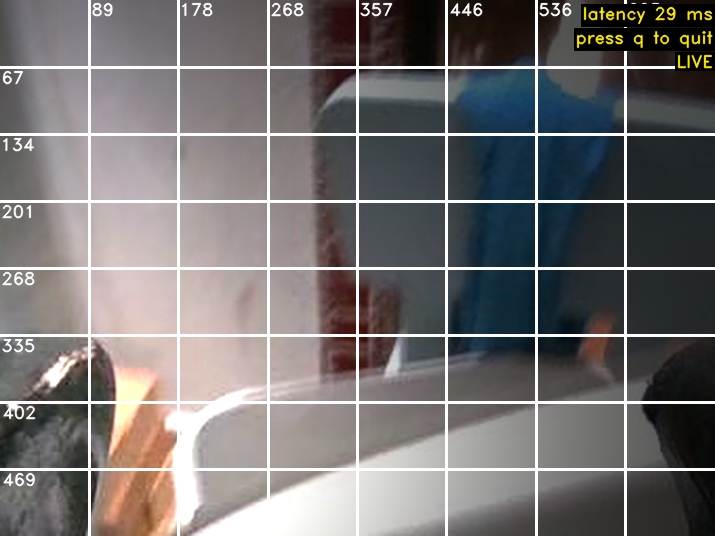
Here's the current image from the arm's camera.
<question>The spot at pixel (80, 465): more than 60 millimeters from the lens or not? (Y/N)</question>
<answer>Y</answer>
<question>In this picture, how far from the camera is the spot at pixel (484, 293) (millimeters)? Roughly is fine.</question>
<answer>667</answer>
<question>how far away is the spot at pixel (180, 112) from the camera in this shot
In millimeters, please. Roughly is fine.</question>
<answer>883</answer>
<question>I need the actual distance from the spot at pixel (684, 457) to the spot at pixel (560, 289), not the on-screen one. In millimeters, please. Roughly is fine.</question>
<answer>556</answer>
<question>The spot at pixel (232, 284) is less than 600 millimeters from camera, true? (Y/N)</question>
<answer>N</answer>
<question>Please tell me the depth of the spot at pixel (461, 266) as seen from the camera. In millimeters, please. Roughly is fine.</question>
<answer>692</answer>
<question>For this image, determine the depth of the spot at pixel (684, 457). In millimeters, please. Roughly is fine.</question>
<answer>97</answer>
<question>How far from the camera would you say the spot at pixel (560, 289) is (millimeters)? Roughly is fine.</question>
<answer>642</answer>
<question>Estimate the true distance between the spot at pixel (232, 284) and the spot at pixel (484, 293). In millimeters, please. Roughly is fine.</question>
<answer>391</answer>
